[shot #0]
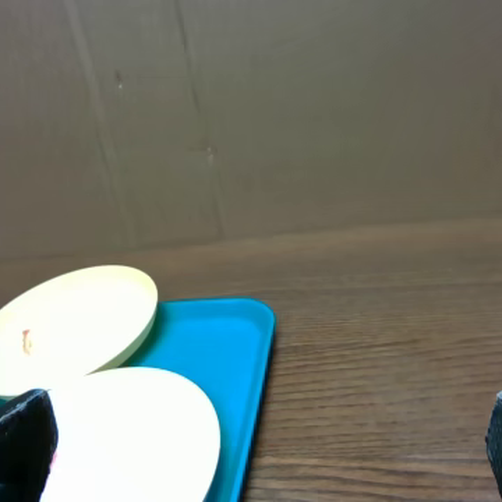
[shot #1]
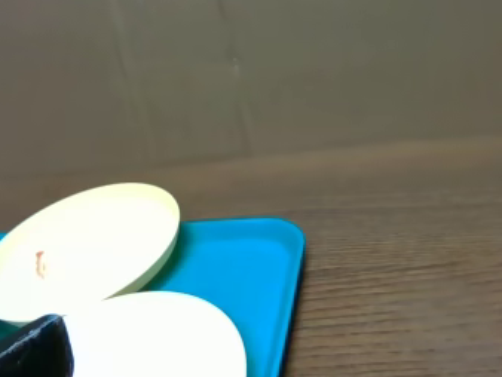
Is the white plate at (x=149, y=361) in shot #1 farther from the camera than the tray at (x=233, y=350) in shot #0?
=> no
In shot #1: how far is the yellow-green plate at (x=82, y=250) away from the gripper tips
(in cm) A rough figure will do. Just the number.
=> 43
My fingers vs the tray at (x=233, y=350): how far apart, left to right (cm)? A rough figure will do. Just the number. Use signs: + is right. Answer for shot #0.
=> -3
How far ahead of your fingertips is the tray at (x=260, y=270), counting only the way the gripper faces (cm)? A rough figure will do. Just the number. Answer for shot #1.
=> 27
